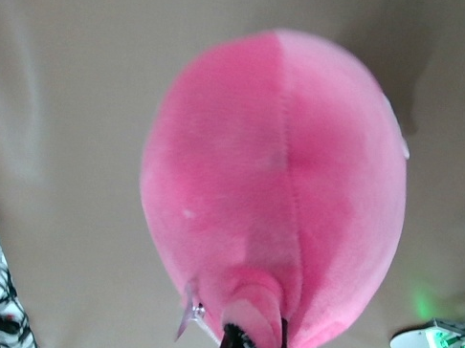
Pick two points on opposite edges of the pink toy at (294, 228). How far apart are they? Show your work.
Actual size ≈ 15.8 cm
Endpoints: (218, 46), (339, 333)
Apparent size = sqrt((339 - 218)^2 + (333 - 46)^2) = 311 px
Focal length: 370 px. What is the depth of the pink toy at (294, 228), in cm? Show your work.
Depth = focal length * actual size / apparent size = 370 * 15.8 / 311 = 18.8 cm
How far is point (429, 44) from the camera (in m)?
0.448
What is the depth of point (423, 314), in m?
0.913
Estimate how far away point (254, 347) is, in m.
0.133
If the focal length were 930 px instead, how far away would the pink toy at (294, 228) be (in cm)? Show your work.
Depth = focal length * actual size / apparent size = 930 * 15.8 / 311 = 47.2 cm
